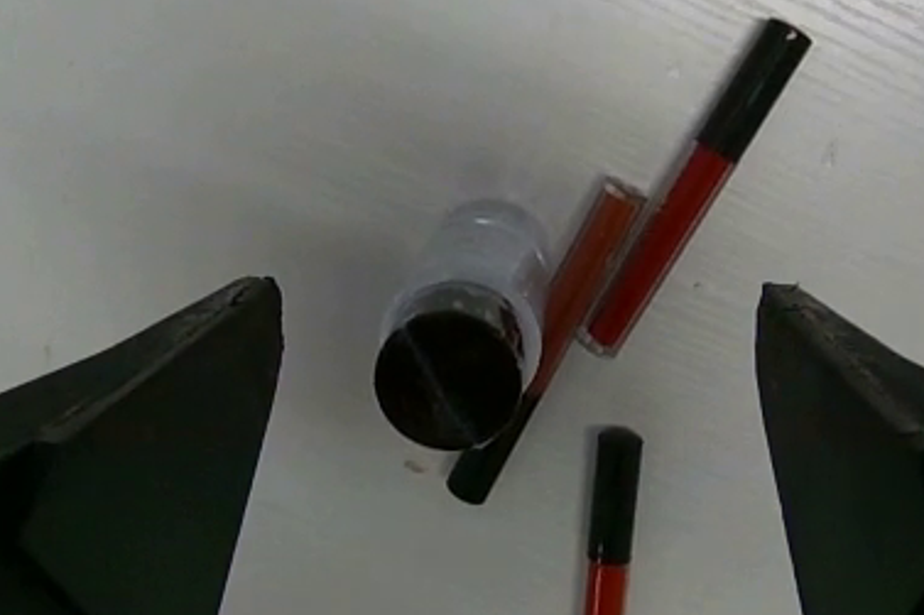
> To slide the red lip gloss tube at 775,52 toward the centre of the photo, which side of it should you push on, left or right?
right
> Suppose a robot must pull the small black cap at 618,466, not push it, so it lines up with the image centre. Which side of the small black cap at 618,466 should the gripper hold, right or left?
left
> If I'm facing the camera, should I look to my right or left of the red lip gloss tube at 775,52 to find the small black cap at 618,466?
right
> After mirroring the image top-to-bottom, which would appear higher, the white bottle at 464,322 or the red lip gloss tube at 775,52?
the white bottle
